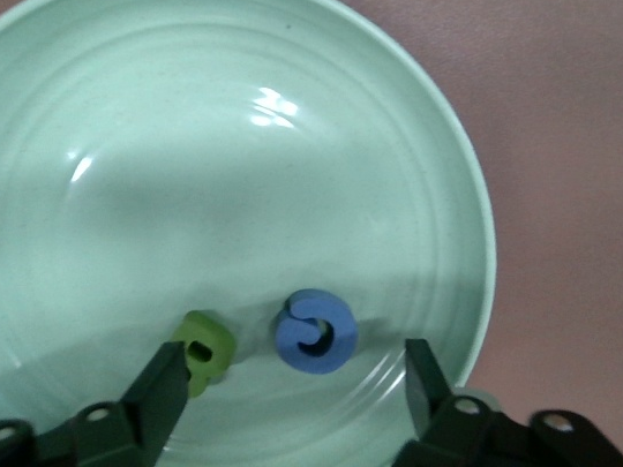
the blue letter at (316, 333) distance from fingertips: 11 millimetres.
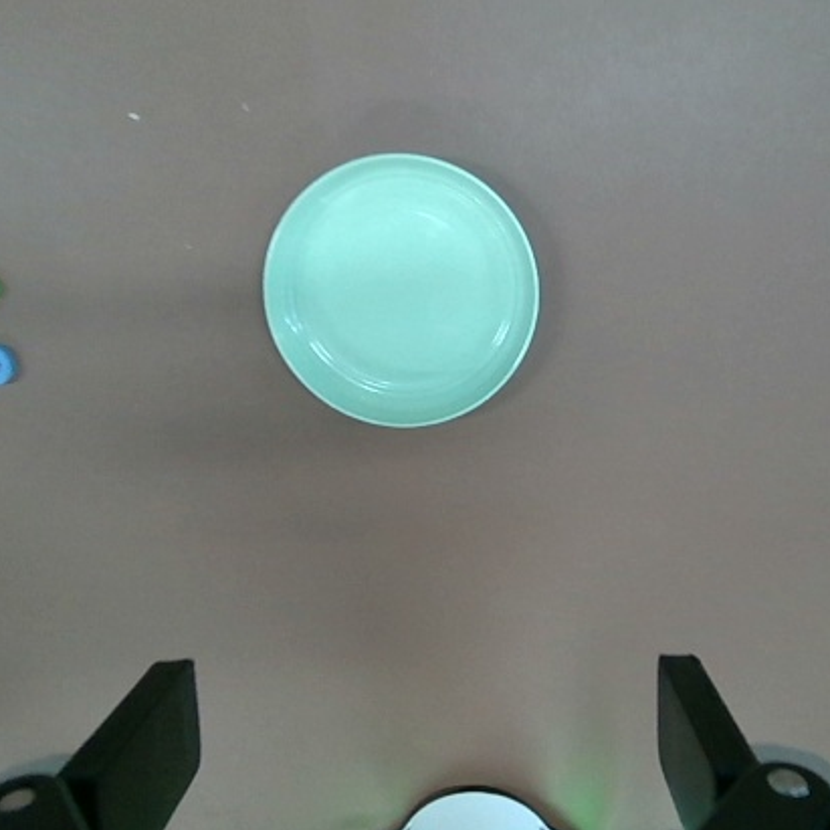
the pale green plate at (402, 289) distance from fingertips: 442 millimetres.
